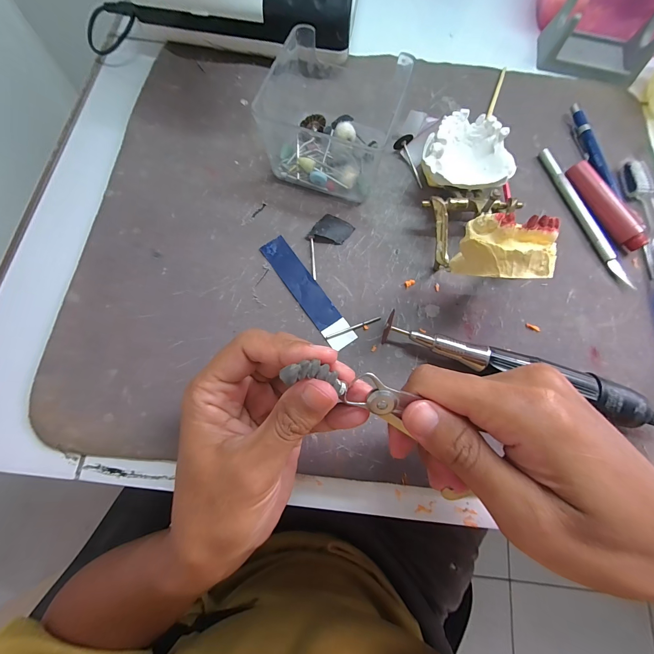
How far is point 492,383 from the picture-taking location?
0.408 ft

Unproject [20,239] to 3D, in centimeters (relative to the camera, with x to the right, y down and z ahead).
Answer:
(-24.3, -7.0, 23.8)

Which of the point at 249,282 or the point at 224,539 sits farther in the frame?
the point at 249,282

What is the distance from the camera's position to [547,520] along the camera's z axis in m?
0.107

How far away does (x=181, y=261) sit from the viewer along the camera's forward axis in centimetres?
23.8

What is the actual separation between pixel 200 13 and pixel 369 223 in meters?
0.235

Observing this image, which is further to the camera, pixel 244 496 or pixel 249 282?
pixel 249 282

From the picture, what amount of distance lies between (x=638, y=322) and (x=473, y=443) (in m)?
0.224

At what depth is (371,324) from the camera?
0.743 feet

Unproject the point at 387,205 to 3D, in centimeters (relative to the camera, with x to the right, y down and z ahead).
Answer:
(5.2, -10.4, 25.7)

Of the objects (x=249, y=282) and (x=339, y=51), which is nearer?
(x=249, y=282)

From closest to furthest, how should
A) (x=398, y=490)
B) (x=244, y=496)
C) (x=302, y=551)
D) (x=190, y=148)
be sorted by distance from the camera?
(x=244, y=496)
(x=398, y=490)
(x=190, y=148)
(x=302, y=551)

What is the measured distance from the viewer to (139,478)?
7.73 inches

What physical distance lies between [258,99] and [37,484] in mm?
616

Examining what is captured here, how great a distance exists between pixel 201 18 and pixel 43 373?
1.051 ft

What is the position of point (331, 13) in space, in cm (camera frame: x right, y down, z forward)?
(0.4, -26.0, 24.8)

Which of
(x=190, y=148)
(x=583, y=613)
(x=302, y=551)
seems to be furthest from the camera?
(x=583, y=613)

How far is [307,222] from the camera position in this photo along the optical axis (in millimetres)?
250

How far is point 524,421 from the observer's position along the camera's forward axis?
112 mm

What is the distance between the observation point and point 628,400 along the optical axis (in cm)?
18.9

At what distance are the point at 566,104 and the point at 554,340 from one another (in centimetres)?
24.8

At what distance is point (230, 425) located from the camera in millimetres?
150

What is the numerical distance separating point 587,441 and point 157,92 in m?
0.395
